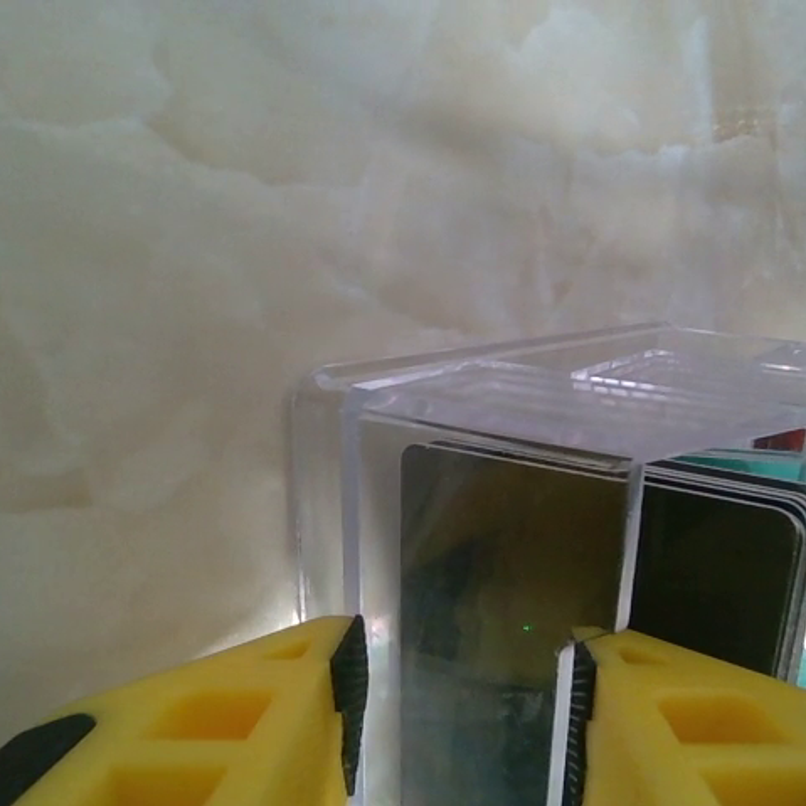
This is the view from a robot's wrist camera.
What's the straight-line gap from fingertip to the dark grey card at (487, 571) in cm?
1.2 centimeters
